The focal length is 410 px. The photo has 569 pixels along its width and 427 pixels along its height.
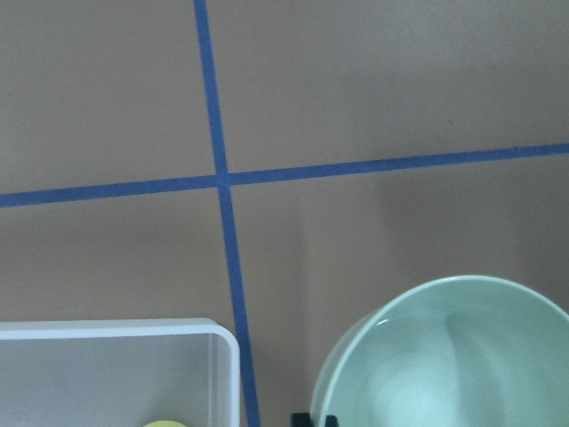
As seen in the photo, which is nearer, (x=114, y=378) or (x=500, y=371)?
(x=500, y=371)

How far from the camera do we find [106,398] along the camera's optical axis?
0.295m

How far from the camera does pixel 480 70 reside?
37.2 cm

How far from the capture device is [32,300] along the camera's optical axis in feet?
0.970

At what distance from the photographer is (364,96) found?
0.352m

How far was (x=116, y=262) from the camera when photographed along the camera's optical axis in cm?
30.7

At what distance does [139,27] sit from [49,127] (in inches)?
4.14

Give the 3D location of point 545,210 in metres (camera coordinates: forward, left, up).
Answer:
(0.368, -0.233, 0.005)

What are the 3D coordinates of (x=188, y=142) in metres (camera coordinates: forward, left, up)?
(0.325, 0.075, 0.057)

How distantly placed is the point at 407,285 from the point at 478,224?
8.4 centimetres

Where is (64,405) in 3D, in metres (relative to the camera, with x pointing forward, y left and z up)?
(0.290, 0.155, -0.133)

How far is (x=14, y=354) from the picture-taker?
289mm

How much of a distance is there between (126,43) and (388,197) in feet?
0.802

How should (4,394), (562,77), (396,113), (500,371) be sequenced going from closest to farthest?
(500,371)
(4,394)
(396,113)
(562,77)

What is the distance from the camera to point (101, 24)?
323mm

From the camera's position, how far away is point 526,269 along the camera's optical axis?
0.359 metres

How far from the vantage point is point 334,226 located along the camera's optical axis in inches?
13.24

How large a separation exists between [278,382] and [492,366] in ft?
0.527

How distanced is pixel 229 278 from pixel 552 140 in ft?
1.035

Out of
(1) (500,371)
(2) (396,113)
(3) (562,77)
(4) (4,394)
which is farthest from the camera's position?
(3) (562,77)

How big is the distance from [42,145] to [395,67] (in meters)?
0.292

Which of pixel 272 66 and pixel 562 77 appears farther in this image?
pixel 562 77
